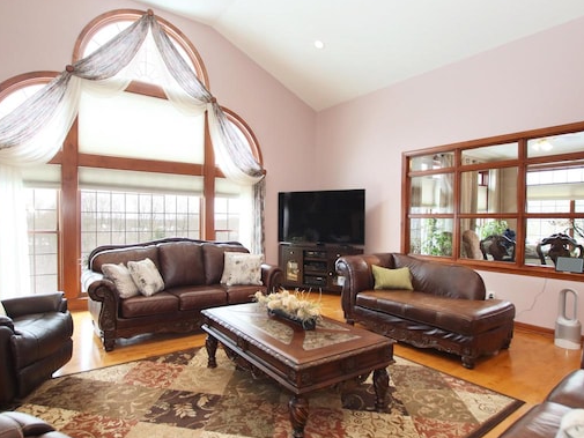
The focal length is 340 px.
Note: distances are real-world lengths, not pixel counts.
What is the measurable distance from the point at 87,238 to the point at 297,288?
11.4 feet

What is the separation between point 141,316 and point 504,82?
16.8 ft

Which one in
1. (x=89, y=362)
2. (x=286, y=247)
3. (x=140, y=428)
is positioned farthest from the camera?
(x=286, y=247)

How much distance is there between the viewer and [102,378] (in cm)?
269

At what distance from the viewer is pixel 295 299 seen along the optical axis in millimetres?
2663

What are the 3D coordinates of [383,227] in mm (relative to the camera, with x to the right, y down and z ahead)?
(1516, 142, 5929)

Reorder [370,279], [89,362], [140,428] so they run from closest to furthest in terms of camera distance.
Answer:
[140,428]
[89,362]
[370,279]

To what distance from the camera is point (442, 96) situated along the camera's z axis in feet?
17.0

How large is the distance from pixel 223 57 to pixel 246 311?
4639mm

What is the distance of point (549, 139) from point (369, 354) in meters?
3.65

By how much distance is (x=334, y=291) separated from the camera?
5936 mm

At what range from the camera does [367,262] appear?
4406 millimetres

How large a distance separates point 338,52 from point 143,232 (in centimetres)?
409

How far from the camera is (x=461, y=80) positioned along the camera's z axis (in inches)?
195

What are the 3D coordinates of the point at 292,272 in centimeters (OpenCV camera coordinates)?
(-2, 95, 613)

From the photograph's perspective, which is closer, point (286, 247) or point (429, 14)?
point (429, 14)

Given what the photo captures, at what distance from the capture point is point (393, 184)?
5787 millimetres

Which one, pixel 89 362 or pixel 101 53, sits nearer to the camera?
pixel 89 362

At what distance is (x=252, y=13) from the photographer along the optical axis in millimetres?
5097

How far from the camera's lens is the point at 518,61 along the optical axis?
4431 millimetres

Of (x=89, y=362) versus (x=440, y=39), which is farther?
(x=440, y=39)

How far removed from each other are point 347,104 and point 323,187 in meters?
1.62

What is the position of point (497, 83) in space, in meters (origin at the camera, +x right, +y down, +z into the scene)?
(2.59, -1.71, 4.62)
